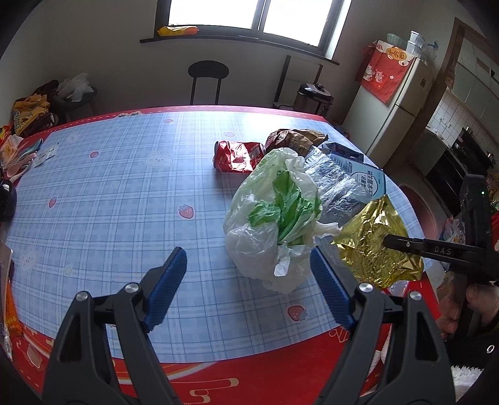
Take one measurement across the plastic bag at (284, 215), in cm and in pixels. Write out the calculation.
Physical size ≈ 14.5 cm
Opposite edges: (242, 274), (311, 179)
Size in the image = √((311 - 242)² + (274 - 179)²) = 117 px
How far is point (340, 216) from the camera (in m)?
0.295
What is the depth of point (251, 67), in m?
1.164
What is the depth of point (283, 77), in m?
1.307
